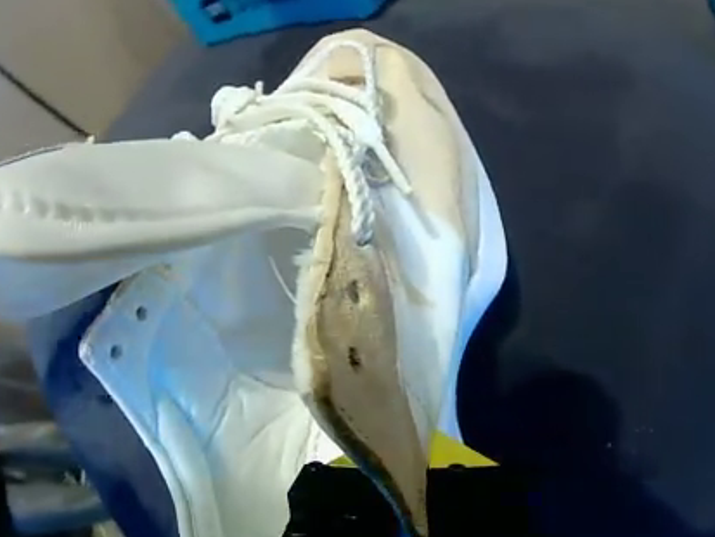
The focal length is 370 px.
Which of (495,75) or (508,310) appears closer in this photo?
(508,310)

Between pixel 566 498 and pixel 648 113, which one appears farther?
pixel 648 113

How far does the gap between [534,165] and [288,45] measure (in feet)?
1.17

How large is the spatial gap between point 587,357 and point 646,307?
49 mm

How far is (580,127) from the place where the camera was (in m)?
0.22

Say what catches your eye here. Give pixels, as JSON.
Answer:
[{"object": "laces", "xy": [269, 109]}]

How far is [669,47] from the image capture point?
207mm

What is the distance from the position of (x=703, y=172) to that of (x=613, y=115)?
83mm

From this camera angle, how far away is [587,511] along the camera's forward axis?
0.14 m

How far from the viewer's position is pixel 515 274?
20.3 cm

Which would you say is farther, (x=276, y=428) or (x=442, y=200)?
(x=276, y=428)

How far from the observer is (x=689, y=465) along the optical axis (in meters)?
0.12

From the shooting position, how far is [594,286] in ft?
0.59

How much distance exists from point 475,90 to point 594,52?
0.416 feet

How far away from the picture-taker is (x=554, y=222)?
20.3 cm

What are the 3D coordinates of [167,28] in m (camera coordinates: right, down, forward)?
(-0.905, -1.081, 1.220)

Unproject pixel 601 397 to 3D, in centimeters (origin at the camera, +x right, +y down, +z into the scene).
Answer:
(13.3, 7.0, 15.8)

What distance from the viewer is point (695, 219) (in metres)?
0.16
